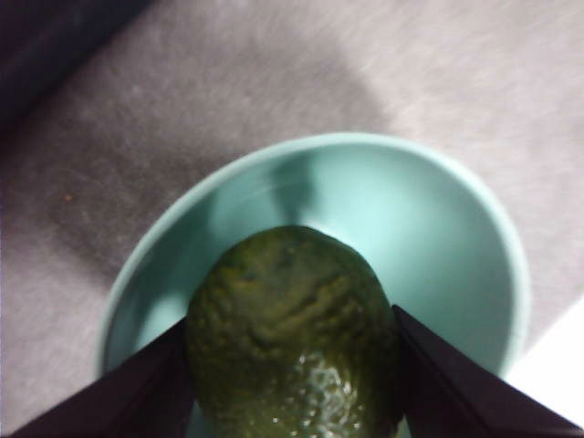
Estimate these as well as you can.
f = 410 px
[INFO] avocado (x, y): (292, 342)
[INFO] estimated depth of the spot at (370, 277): 4 inches
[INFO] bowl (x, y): (438, 210)
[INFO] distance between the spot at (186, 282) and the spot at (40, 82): 3 inches
